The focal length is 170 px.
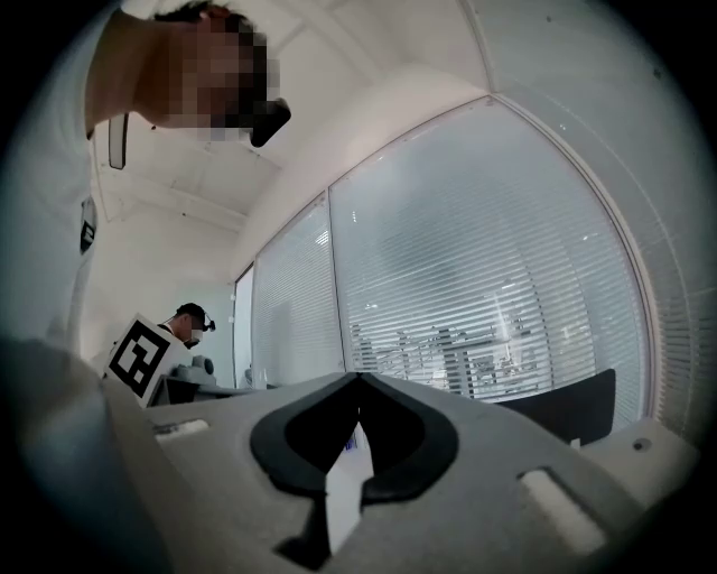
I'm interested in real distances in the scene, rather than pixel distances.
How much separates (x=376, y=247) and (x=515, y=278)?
1.755 feet

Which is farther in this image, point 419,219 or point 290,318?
point 290,318

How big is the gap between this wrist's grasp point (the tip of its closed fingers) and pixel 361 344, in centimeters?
62.7

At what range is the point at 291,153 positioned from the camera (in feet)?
5.270

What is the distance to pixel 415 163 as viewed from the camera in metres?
0.674

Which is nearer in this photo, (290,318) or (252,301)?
(290,318)

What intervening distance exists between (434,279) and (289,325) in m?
0.897

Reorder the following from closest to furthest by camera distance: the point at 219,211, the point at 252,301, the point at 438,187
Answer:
the point at 438,187 → the point at 252,301 → the point at 219,211

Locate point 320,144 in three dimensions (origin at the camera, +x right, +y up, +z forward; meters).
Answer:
(-0.349, 1.267, 1.233)

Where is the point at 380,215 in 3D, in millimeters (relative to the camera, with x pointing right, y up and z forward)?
(94, 323, 746)

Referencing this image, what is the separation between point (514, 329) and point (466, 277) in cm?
21.9

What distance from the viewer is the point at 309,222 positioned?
1.084m

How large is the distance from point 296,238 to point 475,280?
3.662 feet

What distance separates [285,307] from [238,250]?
169.1 centimetres

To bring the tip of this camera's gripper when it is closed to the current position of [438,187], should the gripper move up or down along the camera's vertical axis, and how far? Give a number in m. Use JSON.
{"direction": "up", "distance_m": 0.451}

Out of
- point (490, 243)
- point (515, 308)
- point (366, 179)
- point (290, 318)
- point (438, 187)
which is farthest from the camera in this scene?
point (290, 318)

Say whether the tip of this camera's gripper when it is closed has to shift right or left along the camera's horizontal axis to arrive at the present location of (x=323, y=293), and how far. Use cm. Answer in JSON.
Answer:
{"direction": "left", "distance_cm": 18.9}

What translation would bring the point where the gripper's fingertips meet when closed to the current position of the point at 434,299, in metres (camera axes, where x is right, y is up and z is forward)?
(0.262, 0.004, 0.448)

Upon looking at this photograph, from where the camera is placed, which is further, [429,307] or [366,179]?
[366,179]

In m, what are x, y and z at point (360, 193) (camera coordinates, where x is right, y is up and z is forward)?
(0.001, 0.499, 0.847)

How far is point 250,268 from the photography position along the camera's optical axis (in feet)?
5.719

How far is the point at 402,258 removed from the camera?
65.0cm

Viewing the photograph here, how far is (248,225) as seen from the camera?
198.3 centimetres

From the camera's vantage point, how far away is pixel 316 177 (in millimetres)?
1138

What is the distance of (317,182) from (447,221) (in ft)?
3.237

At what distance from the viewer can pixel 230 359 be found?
174.6cm

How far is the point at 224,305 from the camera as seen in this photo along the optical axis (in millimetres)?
1921
